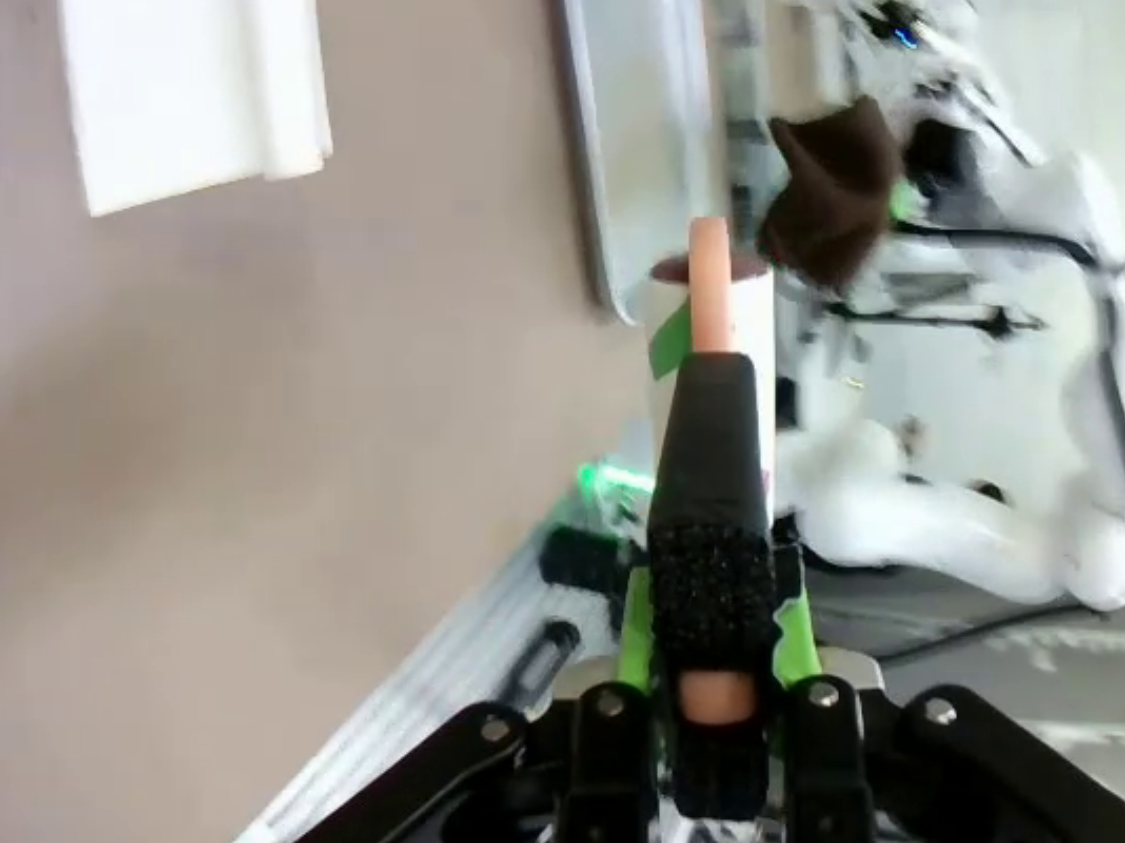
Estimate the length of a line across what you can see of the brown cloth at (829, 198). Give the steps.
Real size ≈ 13.7 cm
Opposite edges: (820, 286), (839, 110)
Apparent size = √((839 - 820)² + (286 - 110)²) = 177 px
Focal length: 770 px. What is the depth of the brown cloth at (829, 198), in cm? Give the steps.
Distance = focal length × real size / apparent size = 770 × 13.7 / 177 = 59.6 cm
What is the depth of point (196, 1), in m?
0.251
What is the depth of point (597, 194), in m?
0.652
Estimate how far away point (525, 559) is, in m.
0.892
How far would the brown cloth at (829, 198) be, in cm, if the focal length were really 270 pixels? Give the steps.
Distance = focal length × real size / apparent size = 270 × 13.7 / 177 = 20.9 cm
